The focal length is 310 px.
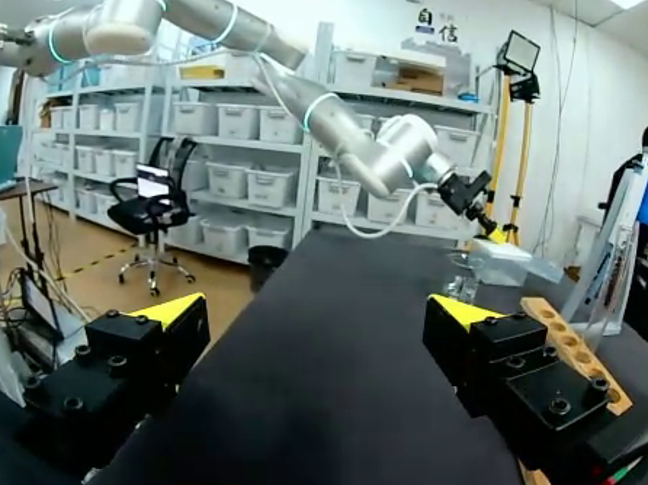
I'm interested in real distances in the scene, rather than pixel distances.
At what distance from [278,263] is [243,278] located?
0.34 meters

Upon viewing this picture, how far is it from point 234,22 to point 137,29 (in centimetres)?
20.9

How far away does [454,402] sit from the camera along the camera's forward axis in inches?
10.58

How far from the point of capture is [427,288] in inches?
21.29

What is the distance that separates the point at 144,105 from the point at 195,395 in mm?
2436

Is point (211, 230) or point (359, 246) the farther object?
point (211, 230)

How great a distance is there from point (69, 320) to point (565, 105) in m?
3.49

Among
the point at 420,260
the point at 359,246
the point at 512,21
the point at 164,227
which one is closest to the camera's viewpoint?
the point at 420,260

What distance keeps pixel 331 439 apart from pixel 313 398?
0.05 meters

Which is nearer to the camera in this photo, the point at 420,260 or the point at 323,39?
the point at 420,260

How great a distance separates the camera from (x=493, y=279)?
1.786 ft

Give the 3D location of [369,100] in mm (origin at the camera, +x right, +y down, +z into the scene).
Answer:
(339, -1016, 2037)

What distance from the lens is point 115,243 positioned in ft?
7.30

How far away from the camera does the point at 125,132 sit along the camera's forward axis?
2.08 metres

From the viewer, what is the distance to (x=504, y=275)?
53.5 cm

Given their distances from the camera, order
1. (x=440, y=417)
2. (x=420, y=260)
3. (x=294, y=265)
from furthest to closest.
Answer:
1. (x=420, y=260)
2. (x=294, y=265)
3. (x=440, y=417)

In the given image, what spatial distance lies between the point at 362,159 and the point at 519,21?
2606 mm

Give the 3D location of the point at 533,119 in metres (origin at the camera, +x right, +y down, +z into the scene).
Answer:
(1.757, -0.928, 1.951)

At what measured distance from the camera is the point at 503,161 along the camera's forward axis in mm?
2081

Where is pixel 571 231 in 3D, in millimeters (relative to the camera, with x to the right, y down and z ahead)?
(2264, 17, 2139)

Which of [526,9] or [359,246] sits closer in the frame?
[359,246]

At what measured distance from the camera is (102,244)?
2.15 meters

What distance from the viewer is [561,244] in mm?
2188
